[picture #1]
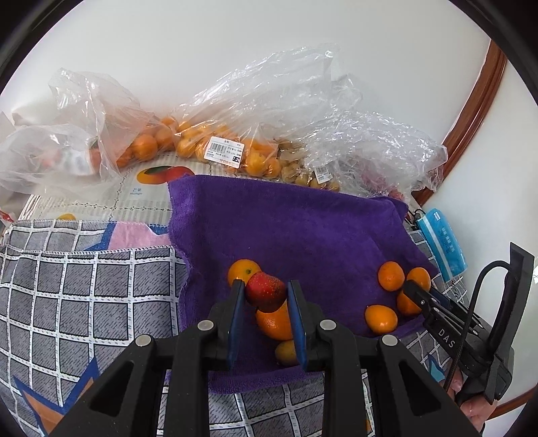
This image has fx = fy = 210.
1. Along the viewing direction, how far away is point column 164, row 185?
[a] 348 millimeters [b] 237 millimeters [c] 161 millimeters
b
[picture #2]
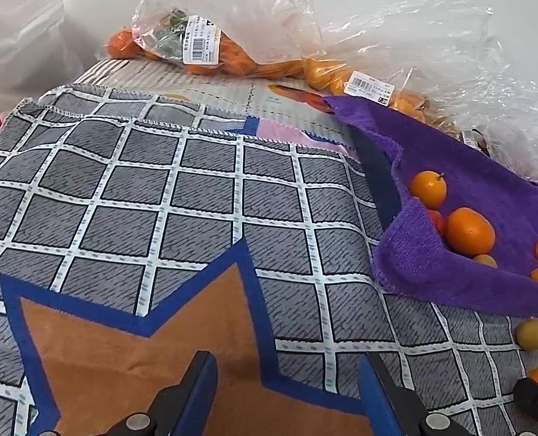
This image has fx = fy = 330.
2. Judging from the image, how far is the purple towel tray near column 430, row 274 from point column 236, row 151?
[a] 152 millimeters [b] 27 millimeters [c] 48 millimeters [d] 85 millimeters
a
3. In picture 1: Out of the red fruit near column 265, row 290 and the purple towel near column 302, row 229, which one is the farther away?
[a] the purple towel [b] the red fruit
a
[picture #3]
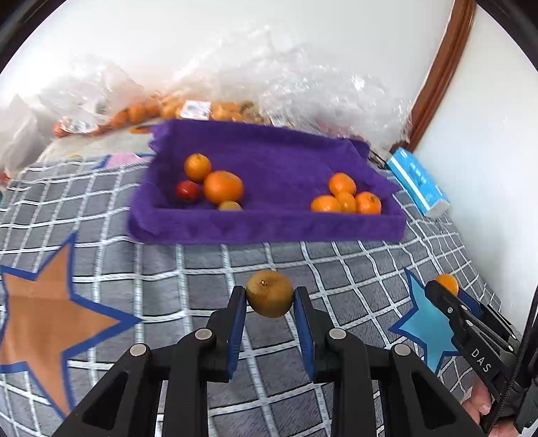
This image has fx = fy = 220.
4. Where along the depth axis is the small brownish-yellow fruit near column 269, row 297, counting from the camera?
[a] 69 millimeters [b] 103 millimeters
b
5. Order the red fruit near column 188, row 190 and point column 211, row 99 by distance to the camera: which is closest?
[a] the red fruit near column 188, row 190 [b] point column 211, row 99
a
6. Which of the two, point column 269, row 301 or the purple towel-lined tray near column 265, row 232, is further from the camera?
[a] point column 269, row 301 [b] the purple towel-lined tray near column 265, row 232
b
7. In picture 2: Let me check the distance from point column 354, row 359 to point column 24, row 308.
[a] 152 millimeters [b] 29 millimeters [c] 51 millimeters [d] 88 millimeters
a
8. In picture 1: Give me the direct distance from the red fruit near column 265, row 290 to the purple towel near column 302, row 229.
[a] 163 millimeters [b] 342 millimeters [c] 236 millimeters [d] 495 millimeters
a
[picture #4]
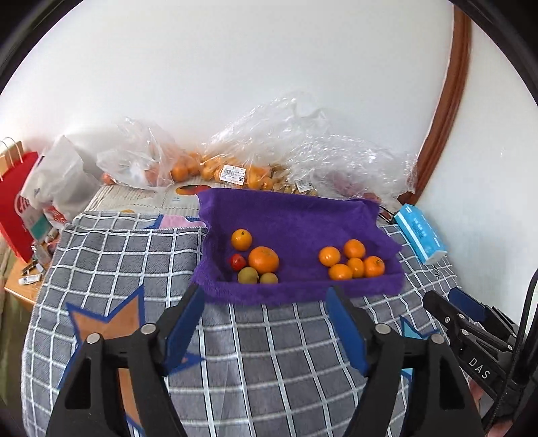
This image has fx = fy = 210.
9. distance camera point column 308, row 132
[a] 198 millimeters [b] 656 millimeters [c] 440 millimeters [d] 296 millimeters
c
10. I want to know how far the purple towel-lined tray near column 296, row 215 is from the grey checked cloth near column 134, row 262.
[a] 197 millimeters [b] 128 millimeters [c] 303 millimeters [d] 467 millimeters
c
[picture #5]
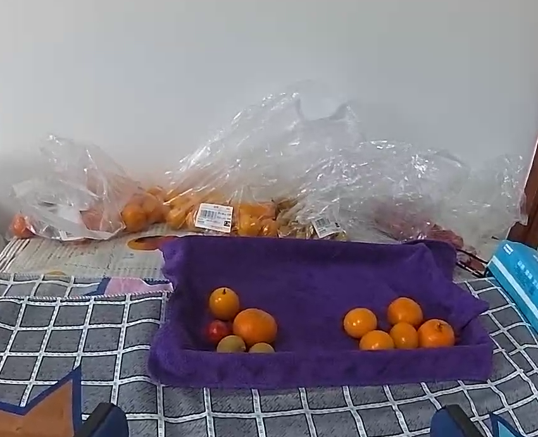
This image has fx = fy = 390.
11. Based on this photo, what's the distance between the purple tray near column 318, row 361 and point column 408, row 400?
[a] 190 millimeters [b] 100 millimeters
b
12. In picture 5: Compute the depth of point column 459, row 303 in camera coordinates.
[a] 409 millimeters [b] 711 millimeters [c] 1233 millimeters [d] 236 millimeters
a
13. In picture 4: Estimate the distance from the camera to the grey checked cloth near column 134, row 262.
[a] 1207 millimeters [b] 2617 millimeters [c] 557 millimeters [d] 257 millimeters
d
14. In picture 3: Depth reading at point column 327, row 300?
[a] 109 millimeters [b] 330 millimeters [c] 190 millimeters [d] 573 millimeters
c
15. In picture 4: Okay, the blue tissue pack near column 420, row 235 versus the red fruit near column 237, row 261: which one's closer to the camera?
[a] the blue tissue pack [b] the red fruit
b
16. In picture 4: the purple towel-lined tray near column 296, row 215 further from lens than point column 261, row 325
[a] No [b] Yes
b
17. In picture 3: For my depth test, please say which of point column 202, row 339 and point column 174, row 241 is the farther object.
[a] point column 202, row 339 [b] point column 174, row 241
b
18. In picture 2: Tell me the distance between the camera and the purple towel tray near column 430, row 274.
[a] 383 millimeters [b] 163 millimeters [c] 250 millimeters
b
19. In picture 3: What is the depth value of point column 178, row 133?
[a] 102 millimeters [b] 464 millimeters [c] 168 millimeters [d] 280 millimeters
d
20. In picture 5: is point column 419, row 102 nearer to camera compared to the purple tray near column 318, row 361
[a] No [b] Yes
a
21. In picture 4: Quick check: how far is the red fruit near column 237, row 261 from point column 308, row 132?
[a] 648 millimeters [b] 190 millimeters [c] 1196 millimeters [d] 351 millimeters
d
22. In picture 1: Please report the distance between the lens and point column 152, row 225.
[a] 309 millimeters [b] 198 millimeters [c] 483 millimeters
b
